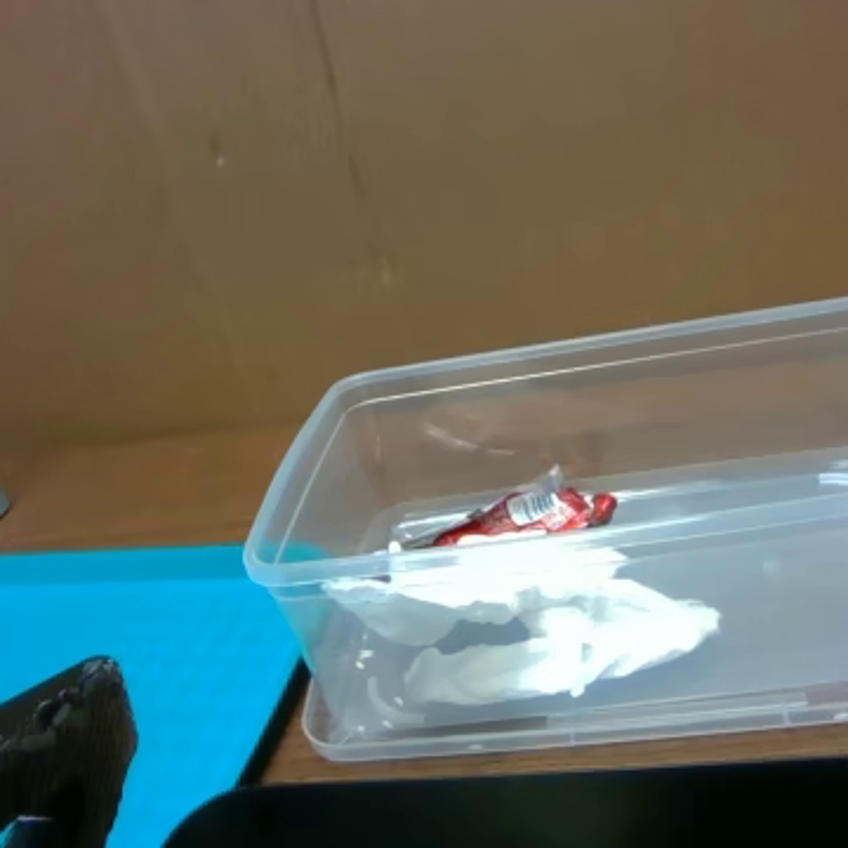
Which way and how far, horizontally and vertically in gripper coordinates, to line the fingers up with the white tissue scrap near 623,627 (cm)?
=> right: 5.0; down: 12.5
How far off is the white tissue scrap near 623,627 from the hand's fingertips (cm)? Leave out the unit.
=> 21.3
